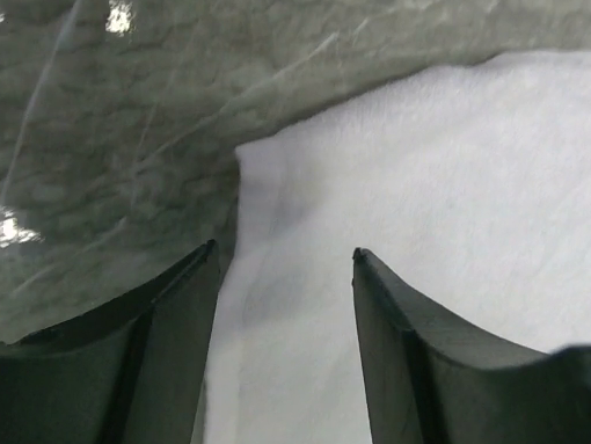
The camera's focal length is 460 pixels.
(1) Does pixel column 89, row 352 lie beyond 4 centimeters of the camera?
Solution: Yep
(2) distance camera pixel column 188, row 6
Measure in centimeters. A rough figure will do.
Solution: The depth is 15 centimeters.
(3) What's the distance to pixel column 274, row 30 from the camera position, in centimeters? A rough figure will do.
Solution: Depth: 16 centimeters.
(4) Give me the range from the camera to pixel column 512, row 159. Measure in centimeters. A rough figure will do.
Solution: About 24 centimeters from the camera.
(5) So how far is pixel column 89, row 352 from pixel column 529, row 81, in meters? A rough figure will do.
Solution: Estimated: 0.24 meters.
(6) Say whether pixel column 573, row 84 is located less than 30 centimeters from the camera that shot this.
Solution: Yep
